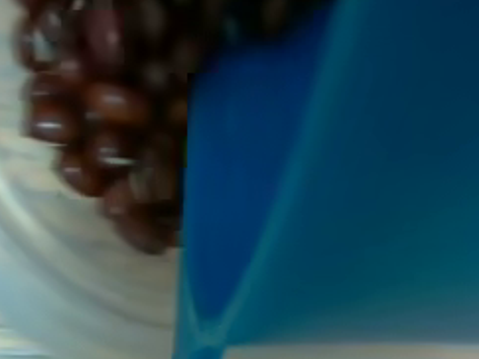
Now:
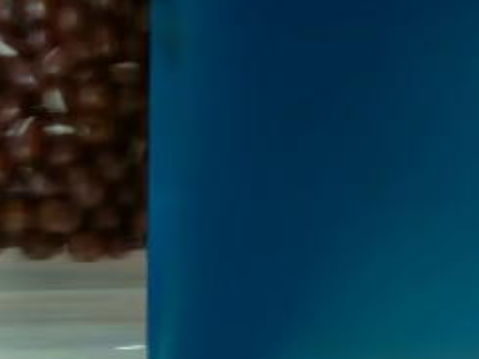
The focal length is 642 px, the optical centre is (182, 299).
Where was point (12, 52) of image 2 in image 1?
moved
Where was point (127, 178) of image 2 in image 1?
moved
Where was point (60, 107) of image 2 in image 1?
moved
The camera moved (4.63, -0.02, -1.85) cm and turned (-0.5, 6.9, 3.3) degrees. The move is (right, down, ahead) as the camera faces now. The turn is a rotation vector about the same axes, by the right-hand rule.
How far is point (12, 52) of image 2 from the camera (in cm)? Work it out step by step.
Same point in image 1: it moved, so can't triangulate
Depth ≈ 11.5 cm
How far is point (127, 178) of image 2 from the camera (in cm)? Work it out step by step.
Same point in image 1: it moved, so can't triangulate
Depth ≈ 12.5 cm
